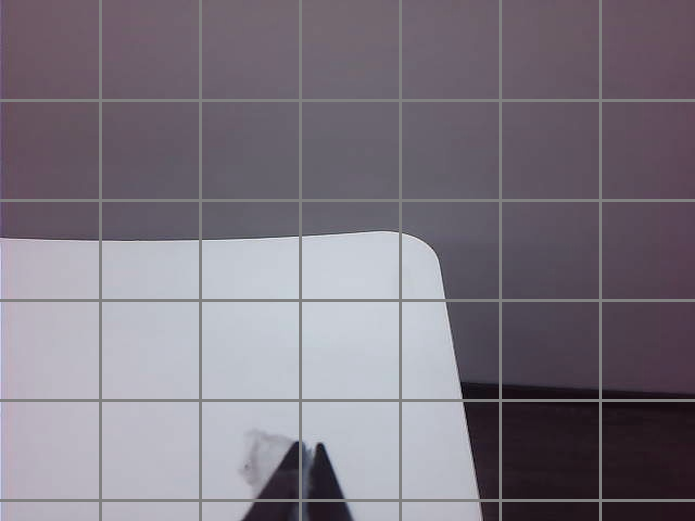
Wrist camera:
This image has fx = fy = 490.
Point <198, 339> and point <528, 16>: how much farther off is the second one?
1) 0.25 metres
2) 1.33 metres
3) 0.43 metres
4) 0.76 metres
1
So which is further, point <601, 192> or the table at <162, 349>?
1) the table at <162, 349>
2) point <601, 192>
2
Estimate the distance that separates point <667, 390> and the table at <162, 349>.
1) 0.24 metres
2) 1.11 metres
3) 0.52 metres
2
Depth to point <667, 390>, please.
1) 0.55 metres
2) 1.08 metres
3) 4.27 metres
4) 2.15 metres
2
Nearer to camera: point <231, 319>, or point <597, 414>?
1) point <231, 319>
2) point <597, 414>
1
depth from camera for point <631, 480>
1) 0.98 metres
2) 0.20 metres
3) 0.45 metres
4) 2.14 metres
1
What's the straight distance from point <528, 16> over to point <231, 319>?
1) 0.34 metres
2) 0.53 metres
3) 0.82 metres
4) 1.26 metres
2
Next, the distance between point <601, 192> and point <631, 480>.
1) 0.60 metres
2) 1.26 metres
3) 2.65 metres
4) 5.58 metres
1
